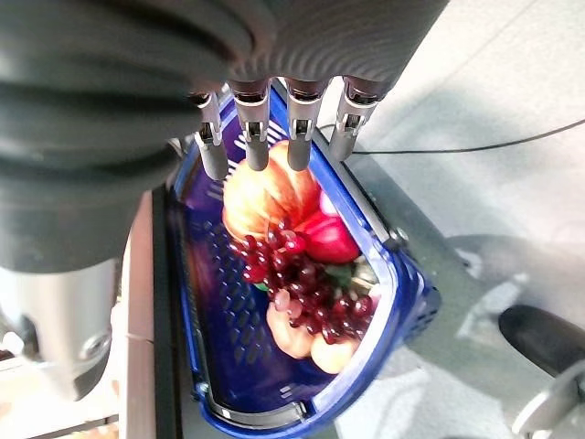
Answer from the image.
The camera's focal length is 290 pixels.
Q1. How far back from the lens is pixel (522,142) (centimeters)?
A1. approximately 51.5 cm

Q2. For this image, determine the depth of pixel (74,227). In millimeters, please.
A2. approximately 55 mm

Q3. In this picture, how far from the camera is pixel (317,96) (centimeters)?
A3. approximately 12.7 cm

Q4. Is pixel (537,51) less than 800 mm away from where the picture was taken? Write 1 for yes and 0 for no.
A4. 1

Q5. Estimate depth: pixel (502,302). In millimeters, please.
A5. approximately 496 mm

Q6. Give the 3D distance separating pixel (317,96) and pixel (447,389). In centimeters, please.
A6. approximately 59.8 cm

